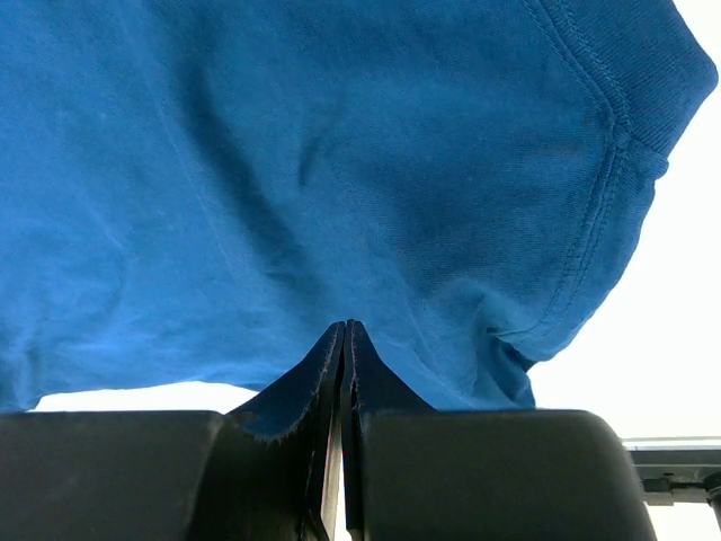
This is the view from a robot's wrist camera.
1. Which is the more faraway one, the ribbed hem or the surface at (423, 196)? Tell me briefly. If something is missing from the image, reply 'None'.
The surface at (423, 196).
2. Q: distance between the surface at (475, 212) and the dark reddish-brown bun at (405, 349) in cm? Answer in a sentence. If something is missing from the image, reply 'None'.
None
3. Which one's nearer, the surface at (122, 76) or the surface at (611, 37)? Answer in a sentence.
The nearer one is the surface at (611, 37).
